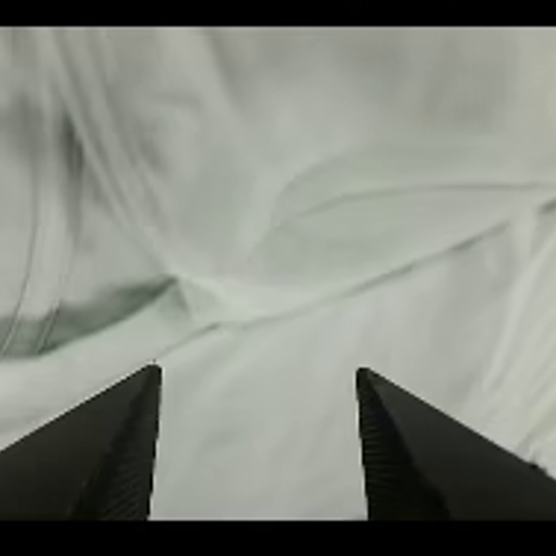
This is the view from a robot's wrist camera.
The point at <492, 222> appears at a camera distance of 28 cm.
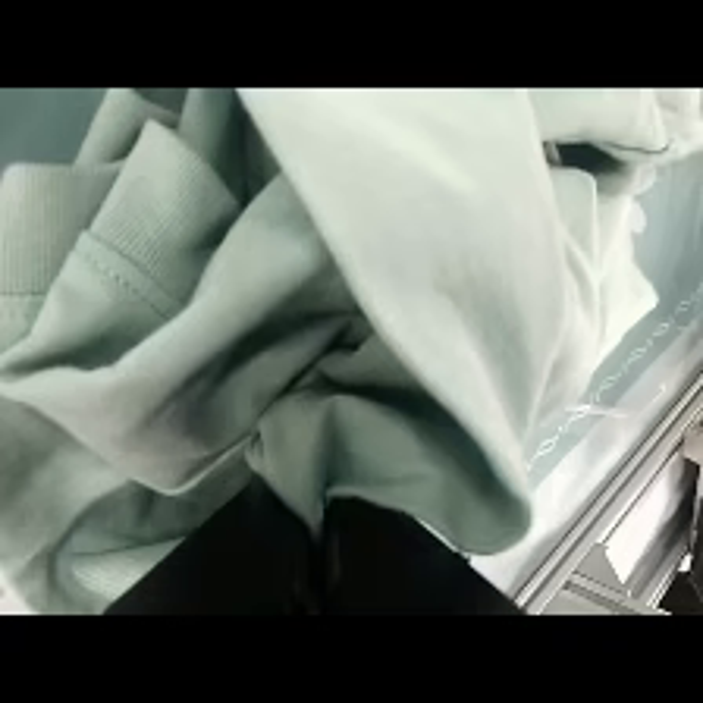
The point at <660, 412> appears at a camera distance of 48 cm.
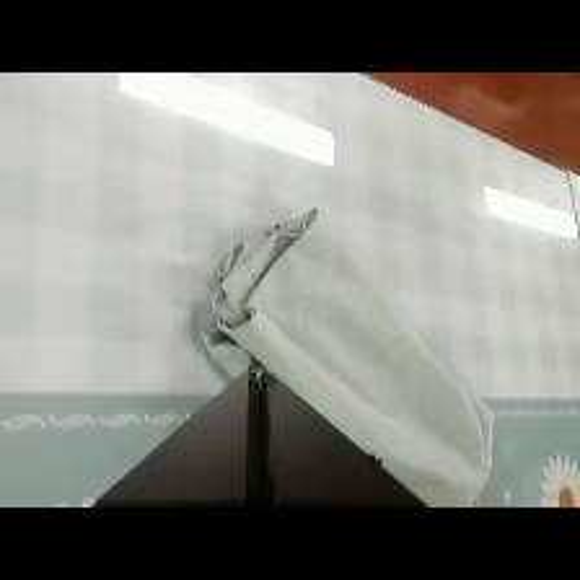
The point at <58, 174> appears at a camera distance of 44 cm.
